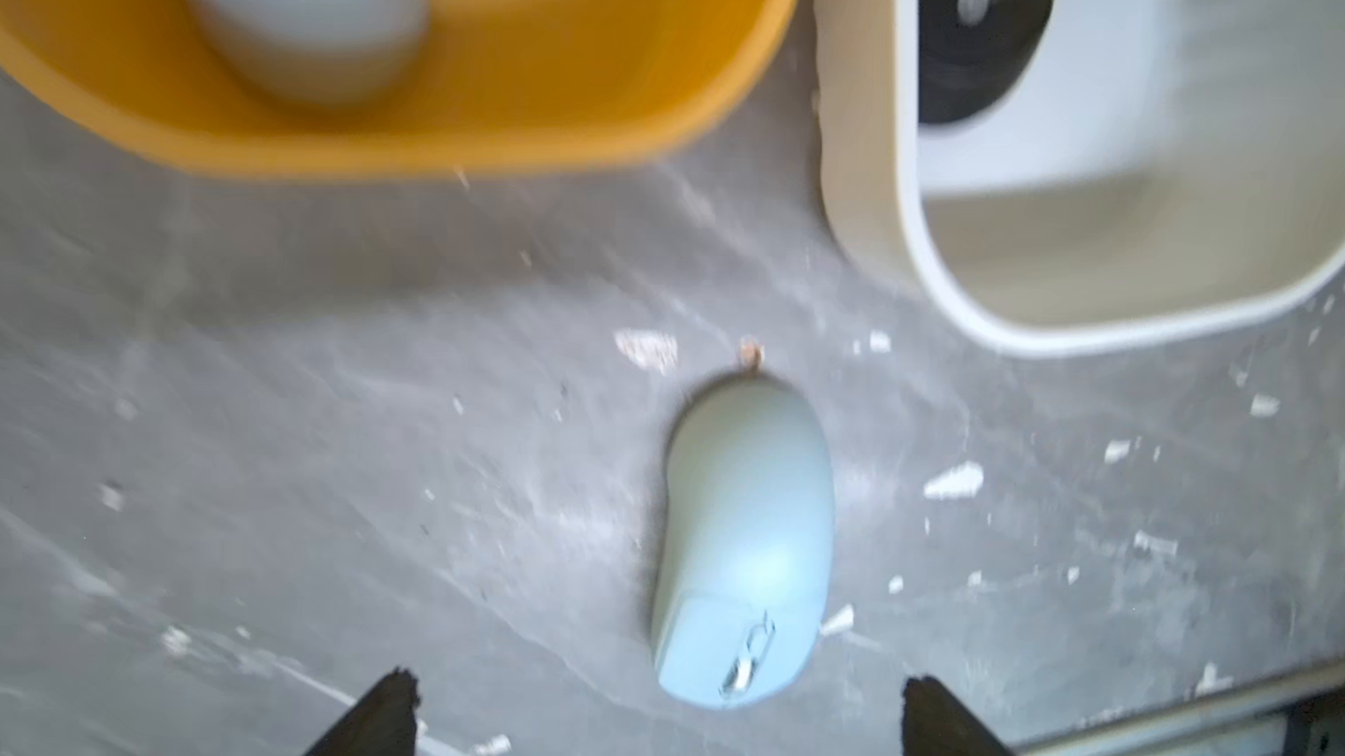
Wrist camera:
What is the depth value of the rounded light blue wireless mouse at pixel (747, 543) (centimeters)? Just the number.
18.3
Does the rounded light blue wireless mouse at pixel (747, 543) surpass 10 centimetres in width? Reply YES or NO.
NO
